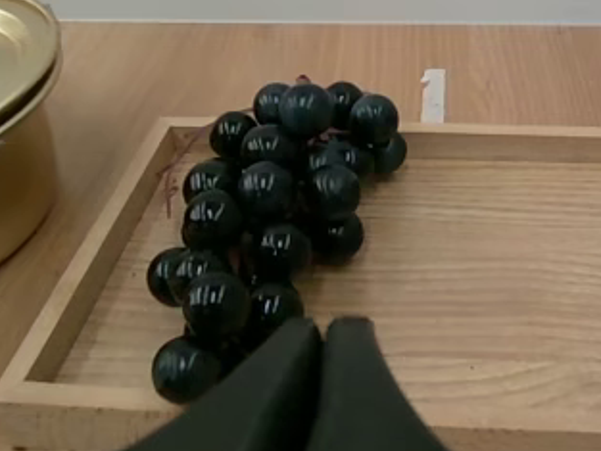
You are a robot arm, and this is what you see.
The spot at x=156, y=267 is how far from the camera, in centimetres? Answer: 26.9 centimetres
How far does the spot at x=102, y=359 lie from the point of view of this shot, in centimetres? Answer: 27.7 centimetres
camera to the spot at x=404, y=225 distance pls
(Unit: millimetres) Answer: 312 millimetres
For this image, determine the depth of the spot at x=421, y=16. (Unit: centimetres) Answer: 46.1 centimetres
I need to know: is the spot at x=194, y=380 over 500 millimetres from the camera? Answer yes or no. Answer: no
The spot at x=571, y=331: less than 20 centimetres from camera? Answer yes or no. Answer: no
